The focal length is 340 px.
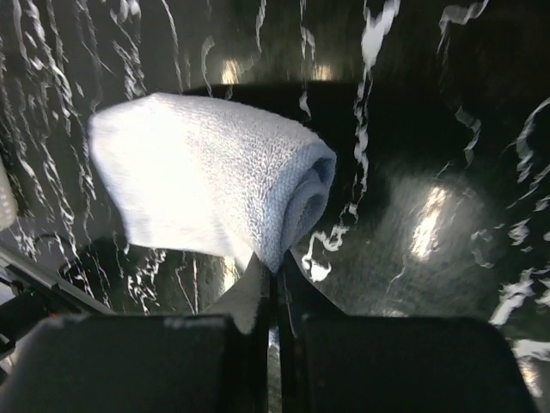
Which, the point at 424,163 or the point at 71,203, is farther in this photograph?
the point at 71,203

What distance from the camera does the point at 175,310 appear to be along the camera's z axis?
372mm

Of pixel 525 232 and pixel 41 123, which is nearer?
pixel 525 232

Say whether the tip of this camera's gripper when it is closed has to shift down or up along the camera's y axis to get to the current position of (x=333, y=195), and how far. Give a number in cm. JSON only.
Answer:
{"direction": "up", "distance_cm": 2.9}

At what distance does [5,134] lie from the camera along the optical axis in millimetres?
408

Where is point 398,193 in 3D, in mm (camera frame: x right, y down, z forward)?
(70, -10, 196)

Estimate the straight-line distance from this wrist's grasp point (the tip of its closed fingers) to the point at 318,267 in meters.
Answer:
0.105

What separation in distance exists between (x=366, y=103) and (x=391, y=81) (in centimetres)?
1.7

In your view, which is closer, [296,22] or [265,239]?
[265,239]

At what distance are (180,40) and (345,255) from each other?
18.6 cm

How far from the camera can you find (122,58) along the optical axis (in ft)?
0.859

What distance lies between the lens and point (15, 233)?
52.1 centimetres

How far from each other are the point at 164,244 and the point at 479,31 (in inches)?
10.64

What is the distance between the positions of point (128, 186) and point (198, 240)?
0.246 feet

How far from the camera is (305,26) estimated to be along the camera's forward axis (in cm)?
18.4

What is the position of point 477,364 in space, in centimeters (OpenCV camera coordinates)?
(1.8, 1.4, 3.0)

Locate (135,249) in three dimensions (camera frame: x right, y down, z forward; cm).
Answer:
(-15.5, 4.2, 36.2)

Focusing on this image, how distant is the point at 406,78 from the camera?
0.558 ft

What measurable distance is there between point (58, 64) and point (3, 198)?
244 mm

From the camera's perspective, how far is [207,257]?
30.7 centimetres

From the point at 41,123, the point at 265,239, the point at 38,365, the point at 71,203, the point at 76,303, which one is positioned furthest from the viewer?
the point at 76,303

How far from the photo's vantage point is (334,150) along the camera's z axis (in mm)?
205

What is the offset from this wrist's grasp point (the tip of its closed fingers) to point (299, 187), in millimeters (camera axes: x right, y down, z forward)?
(10, -28, -19)

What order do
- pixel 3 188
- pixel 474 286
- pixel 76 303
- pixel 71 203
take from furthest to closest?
pixel 76 303, pixel 3 188, pixel 71 203, pixel 474 286

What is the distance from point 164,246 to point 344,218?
6.74 inches

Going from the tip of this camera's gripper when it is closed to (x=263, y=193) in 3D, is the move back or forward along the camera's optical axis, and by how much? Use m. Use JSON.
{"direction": "back", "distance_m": 0.025}

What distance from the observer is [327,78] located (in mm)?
190
